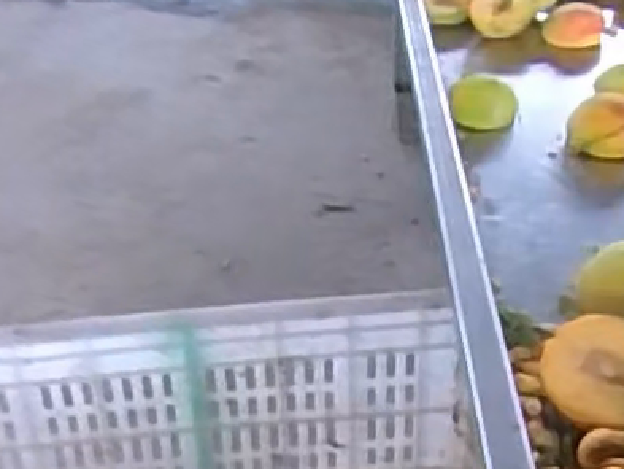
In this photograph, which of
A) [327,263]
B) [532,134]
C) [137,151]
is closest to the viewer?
[532,134]

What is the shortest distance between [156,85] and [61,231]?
0.462m

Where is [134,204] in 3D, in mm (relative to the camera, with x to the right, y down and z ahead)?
(-264, -44, 1513)

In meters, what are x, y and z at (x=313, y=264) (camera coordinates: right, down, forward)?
(0.001, 0.042, 1.431)

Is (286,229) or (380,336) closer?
(380,336)

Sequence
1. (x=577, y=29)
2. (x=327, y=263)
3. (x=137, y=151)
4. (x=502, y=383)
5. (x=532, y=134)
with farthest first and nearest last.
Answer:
(x=137, y=151), (x=327, y=263), (x=577, y=29), (x=532, y=134), (x=502, y=383)

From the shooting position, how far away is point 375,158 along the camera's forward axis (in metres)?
1.598

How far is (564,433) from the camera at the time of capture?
1.768 feet

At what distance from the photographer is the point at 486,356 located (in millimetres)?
534

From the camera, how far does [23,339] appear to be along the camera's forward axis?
833 mm

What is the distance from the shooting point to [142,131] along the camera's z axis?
5.532 ft

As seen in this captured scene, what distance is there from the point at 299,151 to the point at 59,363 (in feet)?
2.739

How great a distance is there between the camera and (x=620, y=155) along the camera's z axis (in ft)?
2.576

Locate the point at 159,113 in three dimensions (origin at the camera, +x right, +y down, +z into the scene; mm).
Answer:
(-262, -206, 1752)

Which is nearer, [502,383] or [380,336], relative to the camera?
[502,383]

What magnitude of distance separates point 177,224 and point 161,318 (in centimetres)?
62.9

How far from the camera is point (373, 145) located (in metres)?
1.618

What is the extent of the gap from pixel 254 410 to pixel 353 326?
12.5cm

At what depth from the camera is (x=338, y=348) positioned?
0.880 m

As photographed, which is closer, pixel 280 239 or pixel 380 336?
pixel 380 336

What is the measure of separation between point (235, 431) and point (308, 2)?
1.409 m

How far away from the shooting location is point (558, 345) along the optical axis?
557mm

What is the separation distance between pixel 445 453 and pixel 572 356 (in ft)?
1.408
